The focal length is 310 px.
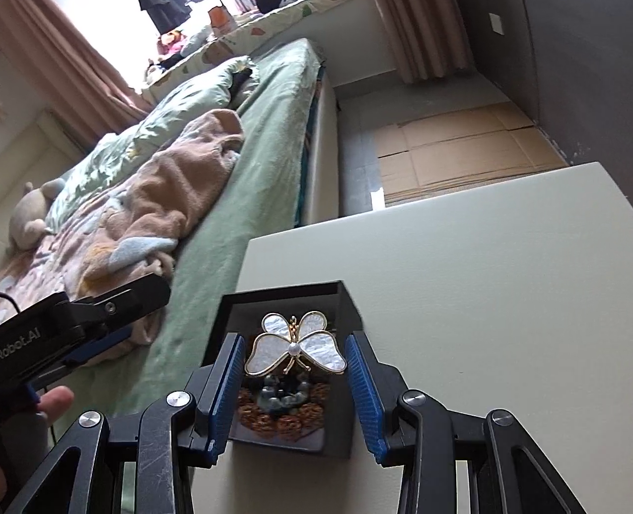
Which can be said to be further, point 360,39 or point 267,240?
point 360,39

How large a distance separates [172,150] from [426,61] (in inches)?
53.02

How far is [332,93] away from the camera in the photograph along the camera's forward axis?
4.491ft

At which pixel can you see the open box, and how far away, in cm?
(288,293), 22.3 cm

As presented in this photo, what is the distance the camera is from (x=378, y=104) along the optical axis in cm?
139.0

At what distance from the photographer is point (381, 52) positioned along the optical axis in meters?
1.33

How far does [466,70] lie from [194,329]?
1.74m

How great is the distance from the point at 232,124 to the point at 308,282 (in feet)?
1.55

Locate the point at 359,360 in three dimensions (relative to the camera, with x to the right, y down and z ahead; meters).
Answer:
(0.015, 0.036, 0.102)

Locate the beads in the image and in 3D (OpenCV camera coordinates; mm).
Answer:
[278,414], at (-24, 106, 186)

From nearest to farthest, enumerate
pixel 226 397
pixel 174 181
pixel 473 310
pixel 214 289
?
pixel 226 397 < pixel 473 310 < pixel 214 289 < pixel 174 181

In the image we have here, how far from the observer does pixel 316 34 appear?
1.27m

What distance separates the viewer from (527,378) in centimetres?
15.9

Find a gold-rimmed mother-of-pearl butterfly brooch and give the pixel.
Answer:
(296, 343)

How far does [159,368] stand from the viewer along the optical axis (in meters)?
0.29

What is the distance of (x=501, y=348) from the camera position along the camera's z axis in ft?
0.60

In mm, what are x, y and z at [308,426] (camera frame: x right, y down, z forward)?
(-3, 109, 176)

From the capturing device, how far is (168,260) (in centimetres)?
38.4

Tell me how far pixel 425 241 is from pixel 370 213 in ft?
0.24

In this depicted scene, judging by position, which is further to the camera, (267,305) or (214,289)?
(214,289)
